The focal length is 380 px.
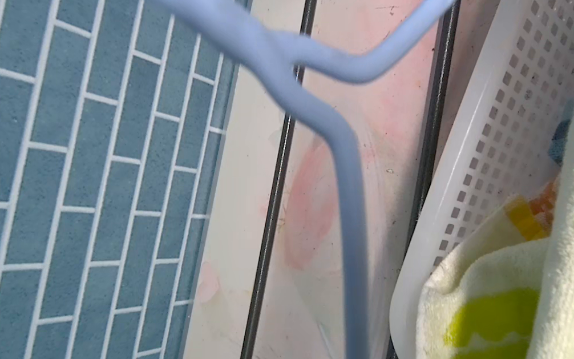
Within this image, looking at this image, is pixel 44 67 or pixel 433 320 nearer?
pixel 433 320

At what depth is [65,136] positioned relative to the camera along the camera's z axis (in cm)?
45.9

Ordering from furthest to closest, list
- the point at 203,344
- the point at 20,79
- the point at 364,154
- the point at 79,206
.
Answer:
the point at 203,344
the point at 79,206
the point at 20,79
the point at 364,154

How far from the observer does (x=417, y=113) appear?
34.4cm

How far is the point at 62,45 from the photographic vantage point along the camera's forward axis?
0.445 meters

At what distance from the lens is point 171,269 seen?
0.562 metres

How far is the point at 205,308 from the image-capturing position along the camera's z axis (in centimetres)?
55.3

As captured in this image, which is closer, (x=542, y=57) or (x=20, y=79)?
(x=542, y=57)

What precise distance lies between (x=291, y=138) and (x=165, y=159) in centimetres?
17.7

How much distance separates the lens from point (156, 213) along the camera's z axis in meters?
0.538

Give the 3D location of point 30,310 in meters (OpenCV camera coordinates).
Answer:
(-0.259, 0.125, 0.460)

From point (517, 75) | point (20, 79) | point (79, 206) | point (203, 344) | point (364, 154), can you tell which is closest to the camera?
point (517, 75)

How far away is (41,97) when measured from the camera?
440mm

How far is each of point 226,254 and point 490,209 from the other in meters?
0.371

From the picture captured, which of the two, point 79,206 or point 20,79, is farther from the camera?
point 79,206

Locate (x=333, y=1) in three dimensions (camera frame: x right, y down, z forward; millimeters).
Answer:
(56, -194, 437)

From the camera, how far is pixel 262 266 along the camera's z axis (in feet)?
1.534

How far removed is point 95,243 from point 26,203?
0.263 ft

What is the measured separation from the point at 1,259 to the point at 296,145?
0.309 meters

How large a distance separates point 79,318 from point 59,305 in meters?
0.028

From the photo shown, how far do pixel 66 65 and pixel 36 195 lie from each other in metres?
0.130

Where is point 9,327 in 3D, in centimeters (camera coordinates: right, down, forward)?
(-27.1, 13.7, 44.9)

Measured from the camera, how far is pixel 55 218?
46.3 cm
